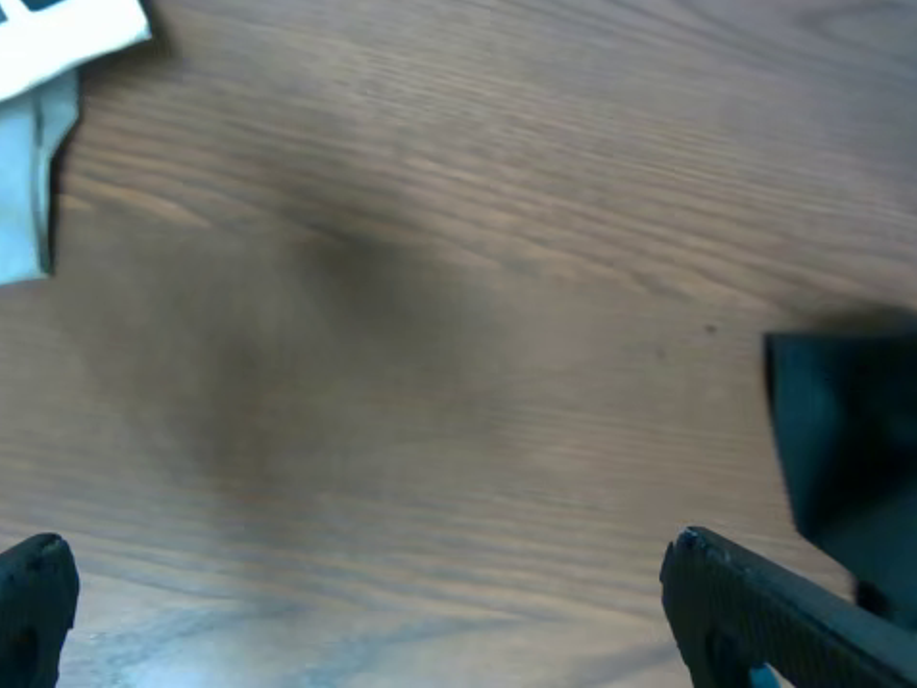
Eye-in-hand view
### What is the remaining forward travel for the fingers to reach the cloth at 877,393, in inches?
around 9.1 in

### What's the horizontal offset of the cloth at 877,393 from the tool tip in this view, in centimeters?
right: 28.7 cm

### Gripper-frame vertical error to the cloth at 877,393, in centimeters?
down: 10.7 cm

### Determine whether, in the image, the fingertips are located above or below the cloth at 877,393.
below

